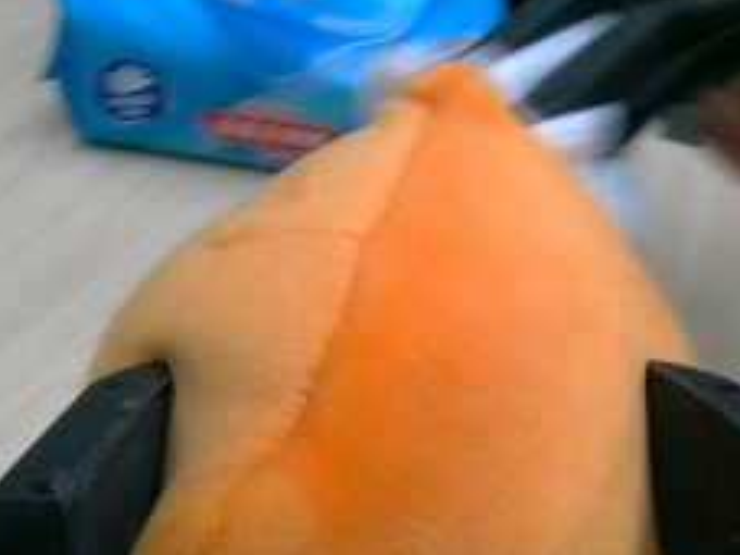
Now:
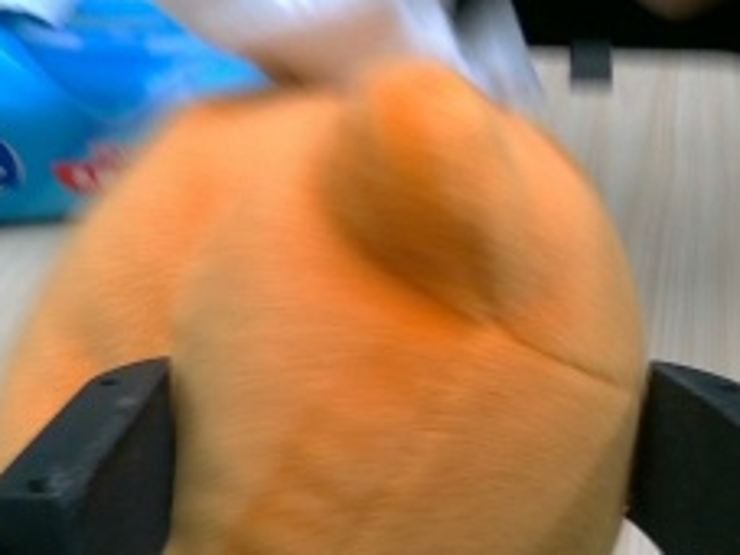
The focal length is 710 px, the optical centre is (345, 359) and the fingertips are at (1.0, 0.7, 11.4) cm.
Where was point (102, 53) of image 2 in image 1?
[274, 16]
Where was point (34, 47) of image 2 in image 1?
out of view
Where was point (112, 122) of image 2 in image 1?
[269, 81]
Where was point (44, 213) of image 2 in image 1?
[176, 150]
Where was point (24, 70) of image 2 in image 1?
[197, 13]
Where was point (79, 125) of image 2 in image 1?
[238, 81]
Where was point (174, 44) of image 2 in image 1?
[342, 22]
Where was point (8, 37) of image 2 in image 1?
out of view
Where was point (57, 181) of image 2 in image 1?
[199, 124]
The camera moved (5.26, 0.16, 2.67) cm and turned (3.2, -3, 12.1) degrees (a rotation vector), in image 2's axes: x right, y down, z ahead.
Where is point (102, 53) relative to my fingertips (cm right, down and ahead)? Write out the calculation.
In image 1: (274, 16)
Lens distortion: small
Corrected for the turn = (274, 16) rotated by (-3.2, 3, -12.1) degrees = (248, 83)
Shift in x = 248 - 102 = 146 px
Pixels from centre = 248 - 345 = -97 px
Depth = (focal length * move right - pixels from centre * move ahead) / shift = (710 * 5.26 - (-97) * 2.67) / 146 = (3734.6 - (-258.99)) / 146 = 3993.59 / 146 = 27.4 cm
Right of the camera = (x - centre x) * depth / focal length = (102 - 345) * 27.4 / 710 = -9.4 cm
Down from the camera = (y - centre y) * depth / focal length = (53 - 359) * 27.4 / 710 = -11.8 cm
From the fingertips = (right, down, depth) - fingertips = (-9.4, -11.8, 27.4) - (1.0, 0.7, 11.4) = (-10.4, -12.5, 16.0) cm
Between the fingers? no
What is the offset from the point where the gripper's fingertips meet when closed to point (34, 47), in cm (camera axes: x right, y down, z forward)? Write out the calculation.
In image 1: out of view, so can't triangulate
Depth by eye ~ 27.7 cm
Right of the camera ~ -12.3 cm
Down from the camera ~ -12.3 cm
From the fingertips = (right, down, depth) - fingertips = (-12.3, -12.3, 27.7) - (1.0, 0.7, 11.4) = (-13.3, -13.0, 16.3) cm
Between the fingers? no
